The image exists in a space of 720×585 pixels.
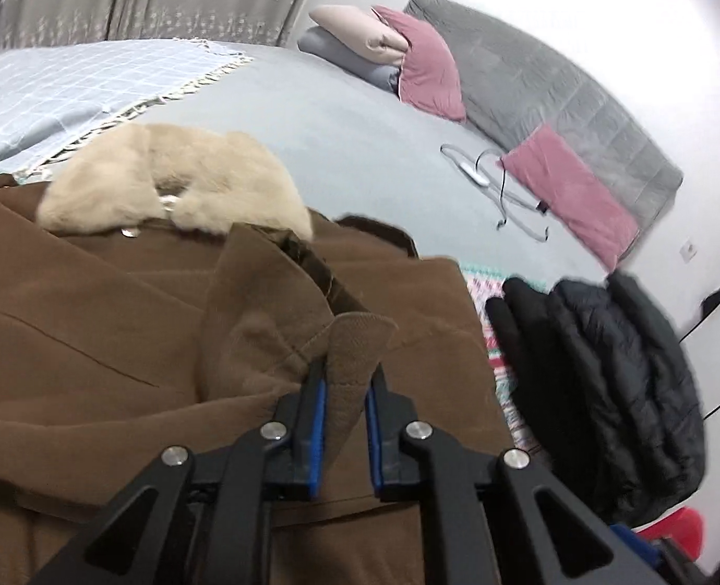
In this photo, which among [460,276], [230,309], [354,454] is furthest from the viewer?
[460,276]

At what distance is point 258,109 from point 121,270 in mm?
460

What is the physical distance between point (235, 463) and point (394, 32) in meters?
1.59

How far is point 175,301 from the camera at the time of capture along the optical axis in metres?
0.21

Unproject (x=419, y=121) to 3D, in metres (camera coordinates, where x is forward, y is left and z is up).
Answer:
(1.024, -0.219, 0.615)

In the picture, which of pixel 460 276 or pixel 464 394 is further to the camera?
pixel 460 276

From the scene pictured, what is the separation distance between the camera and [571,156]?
110.8 cm

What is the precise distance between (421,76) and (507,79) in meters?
0.53

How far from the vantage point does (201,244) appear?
24.8cm

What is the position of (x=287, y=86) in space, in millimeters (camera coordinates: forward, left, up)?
(690, 182, 535)

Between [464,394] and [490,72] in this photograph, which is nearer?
[464,394]

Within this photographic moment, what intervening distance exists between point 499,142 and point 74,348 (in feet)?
5.73

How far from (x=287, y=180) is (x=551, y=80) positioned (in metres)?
1.69

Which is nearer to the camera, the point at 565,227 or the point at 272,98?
the point at 272,98

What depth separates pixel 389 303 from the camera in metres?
0.29

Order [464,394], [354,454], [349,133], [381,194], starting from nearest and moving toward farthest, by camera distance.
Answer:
[354,454] → [464,394] → [381,194] → [349,133]

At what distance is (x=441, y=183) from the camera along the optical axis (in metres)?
0.65

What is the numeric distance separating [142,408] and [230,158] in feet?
0.87

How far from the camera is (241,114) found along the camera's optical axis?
1.548ft

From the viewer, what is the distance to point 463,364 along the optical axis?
10.34 inches

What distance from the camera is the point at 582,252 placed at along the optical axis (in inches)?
39.12

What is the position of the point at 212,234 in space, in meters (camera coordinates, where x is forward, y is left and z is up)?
(0.260, 0.131, 0.052)

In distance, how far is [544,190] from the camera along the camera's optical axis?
1088mm
